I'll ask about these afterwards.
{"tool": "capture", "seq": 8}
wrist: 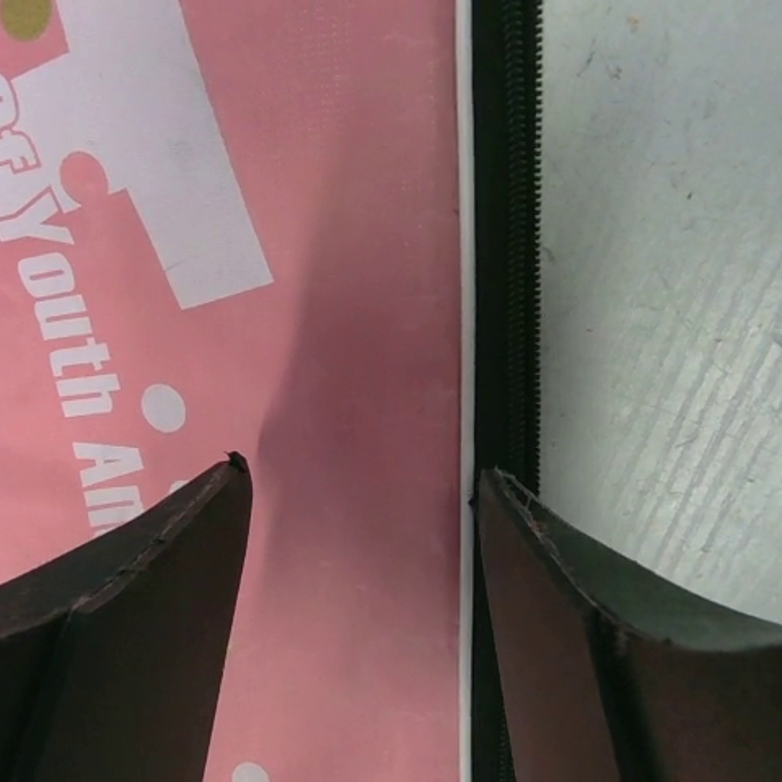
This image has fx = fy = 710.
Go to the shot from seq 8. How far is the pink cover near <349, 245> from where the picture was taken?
15.4 cm
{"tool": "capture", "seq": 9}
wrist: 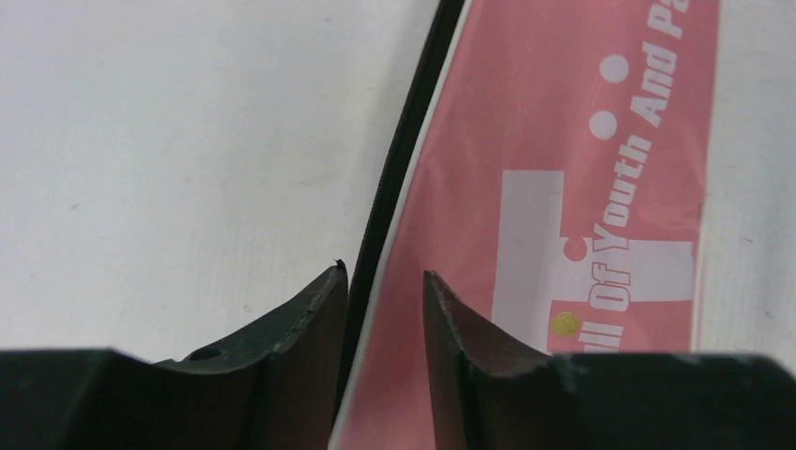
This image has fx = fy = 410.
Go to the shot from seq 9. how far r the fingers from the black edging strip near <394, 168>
8.9 cm
